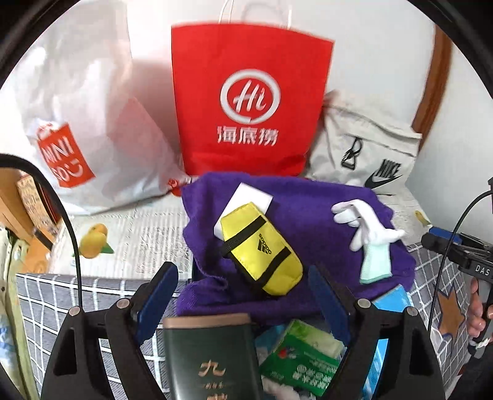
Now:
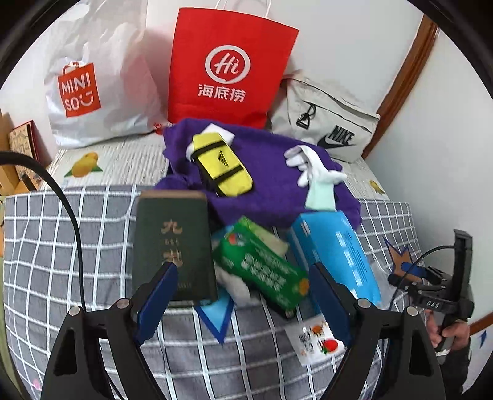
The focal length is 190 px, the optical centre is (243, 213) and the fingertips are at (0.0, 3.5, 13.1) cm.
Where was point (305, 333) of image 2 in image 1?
out of view
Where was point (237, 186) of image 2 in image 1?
[286, 282]
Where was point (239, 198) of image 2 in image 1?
[288, 294]
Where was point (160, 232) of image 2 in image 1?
[198, 375]
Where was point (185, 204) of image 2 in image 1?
[225, 333]
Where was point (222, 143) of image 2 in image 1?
[259, 222]
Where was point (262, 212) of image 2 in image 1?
[315, 311]
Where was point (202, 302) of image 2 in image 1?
out of view
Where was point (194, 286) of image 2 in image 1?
out of view
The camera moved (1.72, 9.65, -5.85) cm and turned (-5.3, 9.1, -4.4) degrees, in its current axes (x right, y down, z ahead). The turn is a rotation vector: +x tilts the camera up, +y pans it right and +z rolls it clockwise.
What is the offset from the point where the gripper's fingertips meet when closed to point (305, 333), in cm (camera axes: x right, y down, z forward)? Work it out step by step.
Same point in image 1: out of view, so can't triangulate
Depth by eye ≈ 18.3 cm
Right of the camera ≈ 7.3 cm
Down from the camera ≈ 14.2 cm
From the fingertips = (right, down, depth) - fingertips = (7.3, 14.2, 18.3) - (0.0, 3.5, 13.1) = (7.3, 10.7, 5.2) cm
Is that point where the fingertips would close? no
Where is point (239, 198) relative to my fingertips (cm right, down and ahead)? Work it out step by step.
Same point in image 1: (288, 294)
Lens distortion: too large to triangulate
Depth by eye ≈ 25.1 cm
Right of the camera = (x - centre x) × depth / focal length = (239 - 243) × 25.1 / 190 = -0.5 cm
Down from the camera = (y - centre y) × depth / focal length = (198 - 213) × 25.1 / 190 = -2.0 cm
From the fingertips = (right, down, depth) - fingertips = (-0.5, -2.0, 25.1) - (0.0, 3.5, 13.1) = (-0.5, -5.5, 12.0) cm
Is that point where the fingertips would close? no
